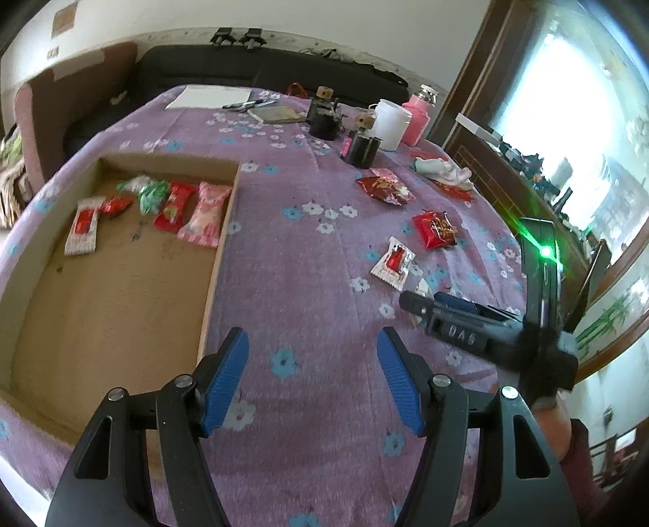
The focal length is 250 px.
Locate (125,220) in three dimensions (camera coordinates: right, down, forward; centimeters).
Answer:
(-19.4, -4.7, 20.5)

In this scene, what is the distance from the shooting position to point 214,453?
119 mm

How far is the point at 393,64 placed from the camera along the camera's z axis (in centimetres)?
123.7

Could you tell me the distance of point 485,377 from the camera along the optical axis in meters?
0.208

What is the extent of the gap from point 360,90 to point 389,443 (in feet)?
5.431

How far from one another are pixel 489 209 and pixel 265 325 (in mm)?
542

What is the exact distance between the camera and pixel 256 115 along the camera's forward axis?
0.445m

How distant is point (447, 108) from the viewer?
4.175 feet

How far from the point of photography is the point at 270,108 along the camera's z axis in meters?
0.484

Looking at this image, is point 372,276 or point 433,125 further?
point 433,125

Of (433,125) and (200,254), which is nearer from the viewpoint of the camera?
(200,254)

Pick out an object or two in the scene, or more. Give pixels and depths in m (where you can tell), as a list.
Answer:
- white-and-red packet (393, 263): 0.265 m
- cardboard tray (214, 263)

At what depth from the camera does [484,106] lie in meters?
1.014

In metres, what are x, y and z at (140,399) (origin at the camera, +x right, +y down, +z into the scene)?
(-0.062, 0.048, 0.065)

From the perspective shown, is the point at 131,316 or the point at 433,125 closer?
the point at 131,316

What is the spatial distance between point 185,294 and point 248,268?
0.202ft

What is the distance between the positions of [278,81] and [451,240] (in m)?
1.365

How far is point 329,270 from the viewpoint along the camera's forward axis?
0.245 meters
